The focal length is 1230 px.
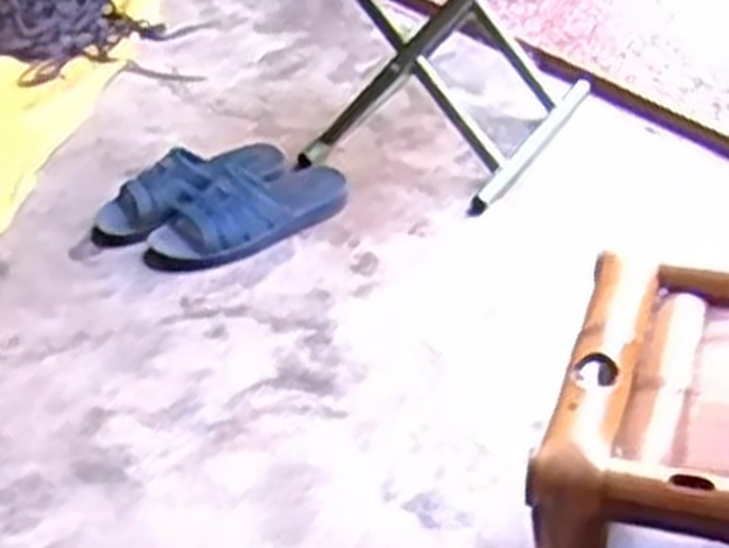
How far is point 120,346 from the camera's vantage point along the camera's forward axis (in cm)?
133.7

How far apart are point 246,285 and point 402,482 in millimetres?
374

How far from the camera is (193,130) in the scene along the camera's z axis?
1.718 metres

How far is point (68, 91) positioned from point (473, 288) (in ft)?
2.544

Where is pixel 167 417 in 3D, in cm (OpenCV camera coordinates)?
(-20.1, 14.6, 124.8)

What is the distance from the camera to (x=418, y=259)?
1.415m

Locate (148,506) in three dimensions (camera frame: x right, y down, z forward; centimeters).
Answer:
(-20.4, 21.9, 115.6)

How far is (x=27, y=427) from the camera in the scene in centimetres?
124.5

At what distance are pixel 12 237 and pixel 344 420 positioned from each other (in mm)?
552

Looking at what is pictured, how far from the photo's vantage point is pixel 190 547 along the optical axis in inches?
43.93

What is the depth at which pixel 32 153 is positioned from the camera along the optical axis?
170.0 centimetres

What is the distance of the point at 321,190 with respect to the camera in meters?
1.500

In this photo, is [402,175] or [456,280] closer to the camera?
[456,280]

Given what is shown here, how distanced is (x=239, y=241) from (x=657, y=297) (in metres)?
0.600

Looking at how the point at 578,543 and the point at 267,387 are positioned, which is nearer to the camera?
the point at 578,543

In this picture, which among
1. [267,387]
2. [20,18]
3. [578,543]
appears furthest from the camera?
[20,18]

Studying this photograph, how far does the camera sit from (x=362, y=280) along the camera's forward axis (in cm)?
139.6

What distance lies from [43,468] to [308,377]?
0.275 m

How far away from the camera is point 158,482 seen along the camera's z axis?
117.6 cm

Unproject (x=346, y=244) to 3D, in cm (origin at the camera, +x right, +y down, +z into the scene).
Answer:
(-2.1, -3.5, 145.8)

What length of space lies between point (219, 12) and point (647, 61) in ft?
2.221

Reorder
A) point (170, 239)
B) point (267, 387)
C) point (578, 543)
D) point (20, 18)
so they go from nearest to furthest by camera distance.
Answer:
point (578, 543), point (267, 387), point (170, 239), point (20, 18)
